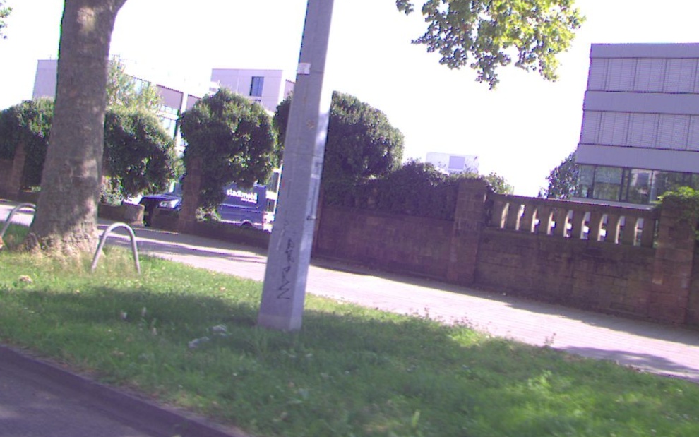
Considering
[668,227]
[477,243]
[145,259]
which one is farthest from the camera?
[477,243]

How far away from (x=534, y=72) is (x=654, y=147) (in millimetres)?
34120

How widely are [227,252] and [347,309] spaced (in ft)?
24.6

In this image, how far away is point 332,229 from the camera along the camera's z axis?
18.7m

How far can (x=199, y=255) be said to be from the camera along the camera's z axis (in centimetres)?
1532

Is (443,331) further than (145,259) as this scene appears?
No

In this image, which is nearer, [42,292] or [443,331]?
[42,292]

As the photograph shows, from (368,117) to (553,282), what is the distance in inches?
259

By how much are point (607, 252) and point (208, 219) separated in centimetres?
1199

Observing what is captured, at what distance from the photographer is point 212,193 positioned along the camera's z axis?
2189 cm

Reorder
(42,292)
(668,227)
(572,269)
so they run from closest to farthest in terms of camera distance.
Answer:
(42,292)
(668,227)
(572,269)

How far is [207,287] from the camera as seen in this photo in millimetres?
10056

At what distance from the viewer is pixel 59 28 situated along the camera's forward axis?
10.4 metres

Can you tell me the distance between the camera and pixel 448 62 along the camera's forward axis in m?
16.5

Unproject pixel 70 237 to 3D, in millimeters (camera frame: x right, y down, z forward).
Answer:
(-3896, 252, 10165)

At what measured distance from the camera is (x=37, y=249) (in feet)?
32.7

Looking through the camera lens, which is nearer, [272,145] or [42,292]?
[42,292]

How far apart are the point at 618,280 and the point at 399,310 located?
602 centimetres

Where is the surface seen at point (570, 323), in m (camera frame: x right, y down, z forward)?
(3.87, 1.77, 11.93)

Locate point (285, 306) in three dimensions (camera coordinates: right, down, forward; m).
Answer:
(-0.69, 0.93, 7.76)

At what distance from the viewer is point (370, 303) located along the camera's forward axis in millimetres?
11363

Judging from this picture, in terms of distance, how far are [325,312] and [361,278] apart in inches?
216

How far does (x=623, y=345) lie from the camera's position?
404 inches
